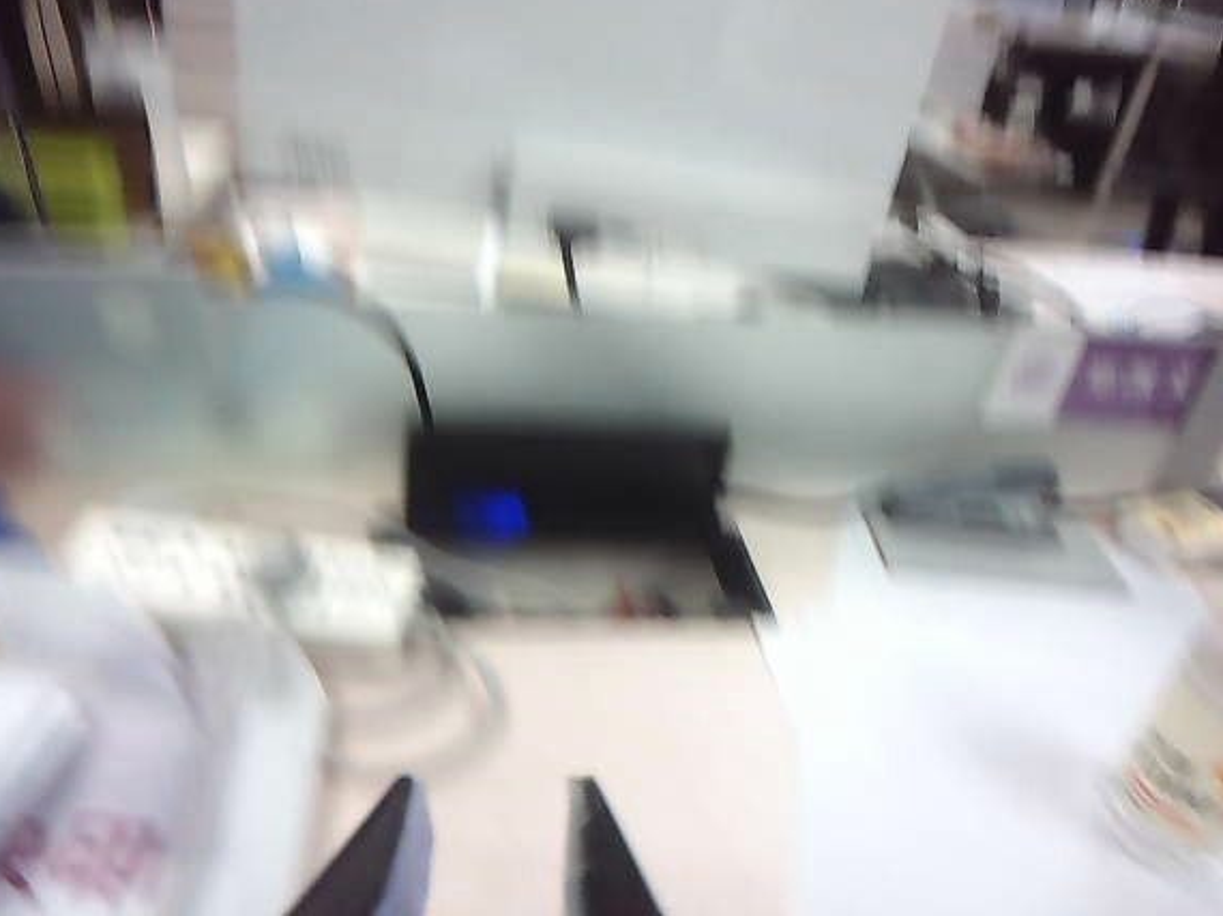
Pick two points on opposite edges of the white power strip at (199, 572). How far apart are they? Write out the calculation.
True span ≈ 20.1 cm
Endpoints: (67, 554), (416, 602)
Span in the image = √((416 − 67)² + (602 − 554)²) = 352 px
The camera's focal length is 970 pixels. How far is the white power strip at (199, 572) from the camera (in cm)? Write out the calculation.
Distance from the camera = focal length × true span ÷ span in the image = 970 × 20.1 ÷ 352 = 55.4 cm
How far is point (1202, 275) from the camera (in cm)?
131.9
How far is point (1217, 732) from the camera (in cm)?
46.7
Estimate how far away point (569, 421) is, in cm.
66.5
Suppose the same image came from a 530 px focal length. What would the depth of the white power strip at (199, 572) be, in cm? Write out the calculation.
Distance from the camera = focal length × true span ÷ span in the image = 530 × 20.1 ÷ 352 = 30.3 cm
